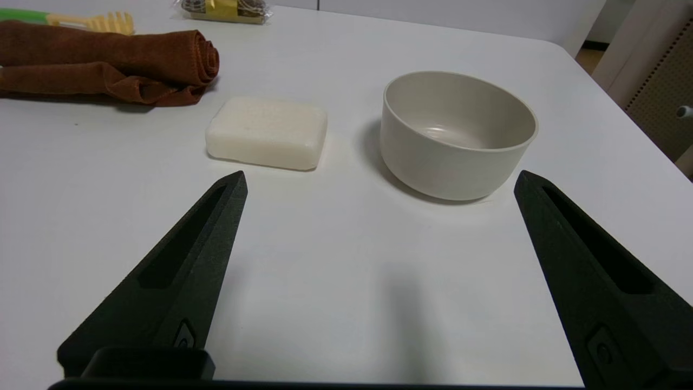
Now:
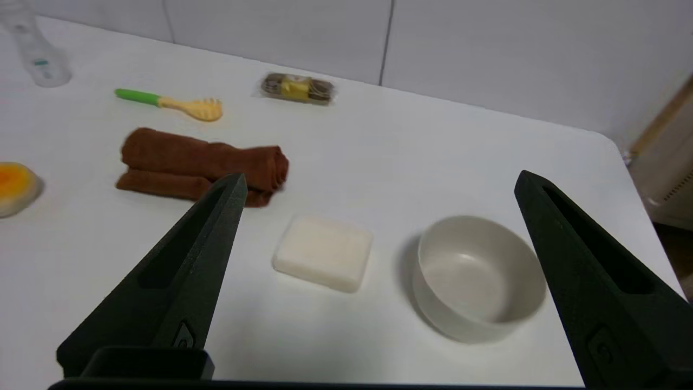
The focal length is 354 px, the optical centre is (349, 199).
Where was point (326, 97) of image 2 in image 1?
[259, 14]
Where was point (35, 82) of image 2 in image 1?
out of view
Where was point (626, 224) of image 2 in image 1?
[589, 101]
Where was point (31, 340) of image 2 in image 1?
out of view
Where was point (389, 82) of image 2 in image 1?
[327, 7]
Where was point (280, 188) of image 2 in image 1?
[212, 87]
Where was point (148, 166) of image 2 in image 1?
[27, 58]
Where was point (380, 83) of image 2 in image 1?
[318, 8]
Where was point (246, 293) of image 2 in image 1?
[174, 182]
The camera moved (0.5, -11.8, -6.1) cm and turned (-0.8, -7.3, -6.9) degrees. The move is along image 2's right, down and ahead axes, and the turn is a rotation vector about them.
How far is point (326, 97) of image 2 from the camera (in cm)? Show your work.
In image 1: (259, 14)
Lens distortion: small
With the camera's turn undone = (259, 14) rotated by (0.8, 7.3, 6.9) degrees = (328, 5)
Shift in y = 5 - 97 = -92 px
Pixels from centre = 5 - 199 = -194 px
Depth = (focal length · move down - pixels from centre · move ahead) / shift = (354 · (-11.8) - (-194) · (-6.1)) / (-92) = (-4177.2 - 1183.4) / (-92) = -5360.6 / (-92) = 58.3 cm
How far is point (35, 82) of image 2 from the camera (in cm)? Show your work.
In image 1: out of view, so can't triangulate
Depth by eye ≈ 54.9 cm
